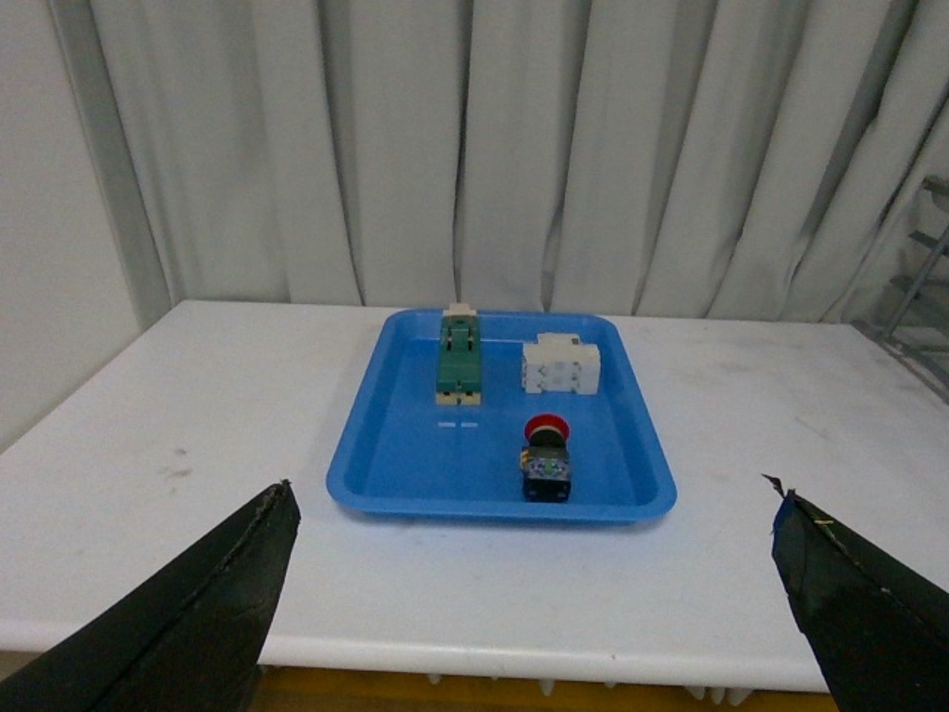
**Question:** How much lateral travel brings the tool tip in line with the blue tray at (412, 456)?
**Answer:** left by 61 millimeters

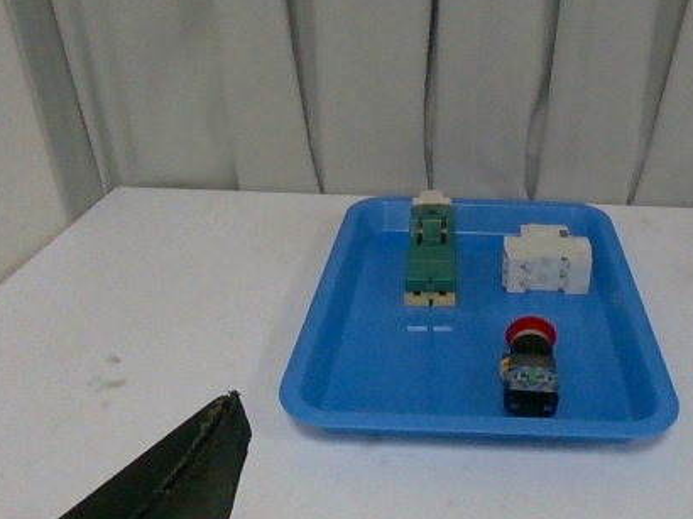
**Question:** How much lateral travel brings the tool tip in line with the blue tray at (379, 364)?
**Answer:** left by 61 millimeters

